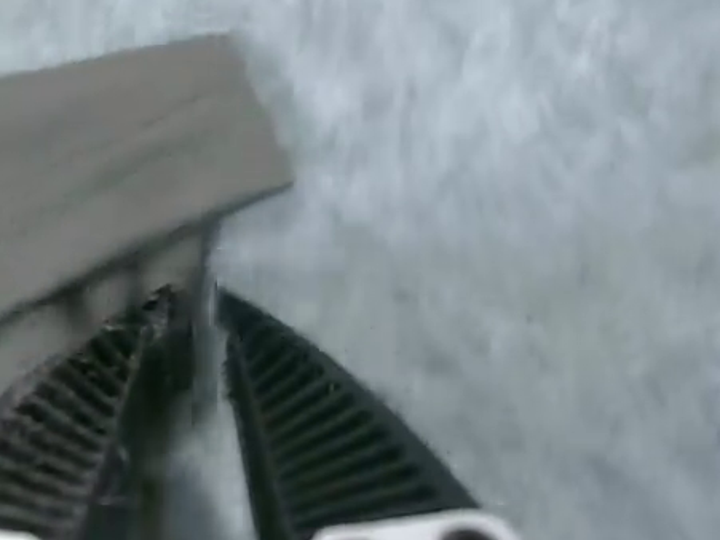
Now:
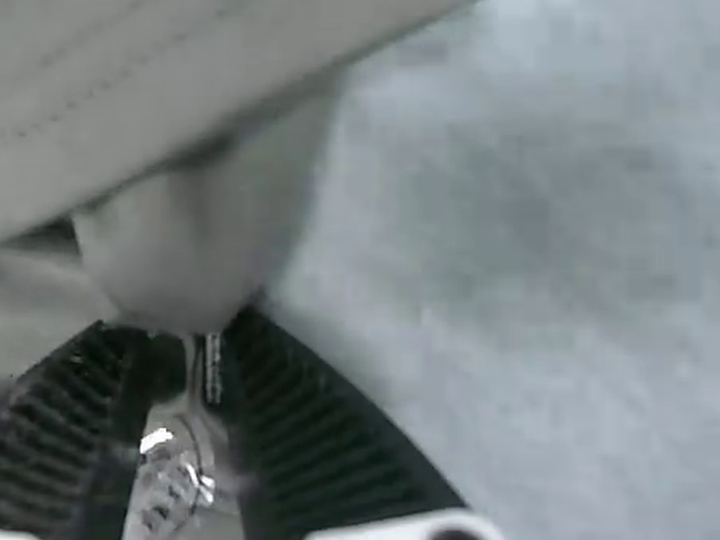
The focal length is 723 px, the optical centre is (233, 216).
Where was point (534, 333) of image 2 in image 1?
out of view
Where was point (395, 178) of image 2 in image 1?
hidden
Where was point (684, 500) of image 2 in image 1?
out of view
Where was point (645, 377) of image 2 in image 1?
out of view
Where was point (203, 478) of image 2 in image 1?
out of view
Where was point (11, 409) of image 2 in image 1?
on the gripper
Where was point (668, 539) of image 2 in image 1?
out of view
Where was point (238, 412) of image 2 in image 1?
on the gripper
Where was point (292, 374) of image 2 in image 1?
on the gripper
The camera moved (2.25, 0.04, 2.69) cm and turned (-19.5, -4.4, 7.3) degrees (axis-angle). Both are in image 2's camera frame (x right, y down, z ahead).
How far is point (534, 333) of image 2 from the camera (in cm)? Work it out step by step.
Match in image 1: out of view, so can't triangulate
Depth by eye ~ 12.7 cm
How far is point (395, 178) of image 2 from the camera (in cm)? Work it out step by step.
Match in image 1: hidden, so can't triangulate
Depth by eye ~ 11.3 cm
